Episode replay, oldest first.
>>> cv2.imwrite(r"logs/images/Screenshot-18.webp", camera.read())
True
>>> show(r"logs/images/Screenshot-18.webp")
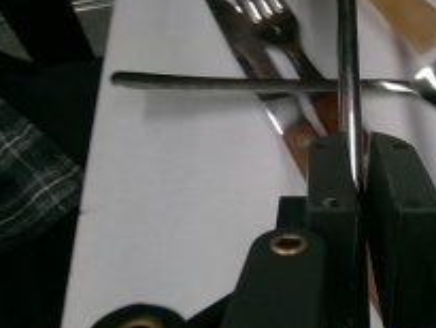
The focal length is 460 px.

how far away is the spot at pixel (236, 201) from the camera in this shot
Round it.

19 cm

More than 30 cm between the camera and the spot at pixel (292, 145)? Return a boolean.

False

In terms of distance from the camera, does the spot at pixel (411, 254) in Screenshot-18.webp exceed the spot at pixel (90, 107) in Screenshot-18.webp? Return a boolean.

False

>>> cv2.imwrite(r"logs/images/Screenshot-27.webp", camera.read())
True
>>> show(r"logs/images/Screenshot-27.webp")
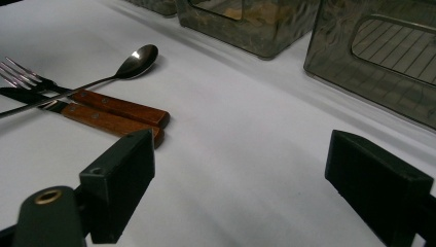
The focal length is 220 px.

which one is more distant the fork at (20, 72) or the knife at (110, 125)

The fork

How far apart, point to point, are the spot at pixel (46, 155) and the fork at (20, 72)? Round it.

14 cm

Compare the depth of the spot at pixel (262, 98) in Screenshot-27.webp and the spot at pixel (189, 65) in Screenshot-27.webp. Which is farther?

The spot at pixel (189, 65) in Screenshot-27.webp

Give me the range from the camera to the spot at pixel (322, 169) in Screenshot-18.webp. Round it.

9 cm

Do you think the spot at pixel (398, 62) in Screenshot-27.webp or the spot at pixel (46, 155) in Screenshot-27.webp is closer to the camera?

The spot at pixel (46, 155) in Screenshot-27.webp

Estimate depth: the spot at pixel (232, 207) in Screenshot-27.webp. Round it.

13 cm

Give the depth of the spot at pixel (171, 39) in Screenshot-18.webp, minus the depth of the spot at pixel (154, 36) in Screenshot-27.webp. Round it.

-4 cm

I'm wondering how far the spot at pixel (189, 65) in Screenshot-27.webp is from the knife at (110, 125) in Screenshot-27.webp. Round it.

10 cm

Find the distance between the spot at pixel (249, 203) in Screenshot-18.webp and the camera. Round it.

19 cm

